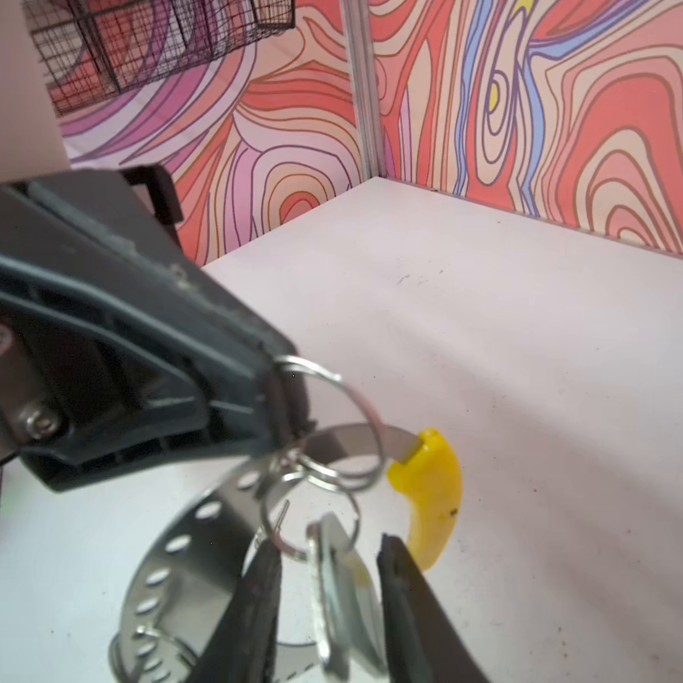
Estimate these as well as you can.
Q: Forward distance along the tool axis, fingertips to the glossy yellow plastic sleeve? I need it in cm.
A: 0.8 centimetres
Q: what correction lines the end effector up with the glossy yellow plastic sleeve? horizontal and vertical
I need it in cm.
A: right by 3.0 centimetres, then up by 0.3 centimetres
